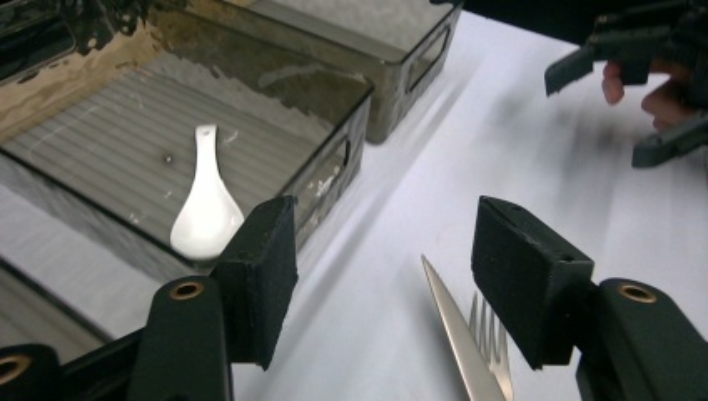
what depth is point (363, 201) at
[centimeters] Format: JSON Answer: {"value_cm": 26.8}
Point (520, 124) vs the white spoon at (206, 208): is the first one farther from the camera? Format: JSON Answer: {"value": true}
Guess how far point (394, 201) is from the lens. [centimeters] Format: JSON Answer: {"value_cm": 27.1}
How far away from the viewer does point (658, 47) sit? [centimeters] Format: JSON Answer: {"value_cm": 25.3}
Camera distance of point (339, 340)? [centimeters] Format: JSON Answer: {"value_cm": 20.7}
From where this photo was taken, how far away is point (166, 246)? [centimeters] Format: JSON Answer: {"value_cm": 14.8}
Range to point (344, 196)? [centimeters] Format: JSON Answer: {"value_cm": 27.0}
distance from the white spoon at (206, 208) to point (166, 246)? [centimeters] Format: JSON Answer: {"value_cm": 9.3}
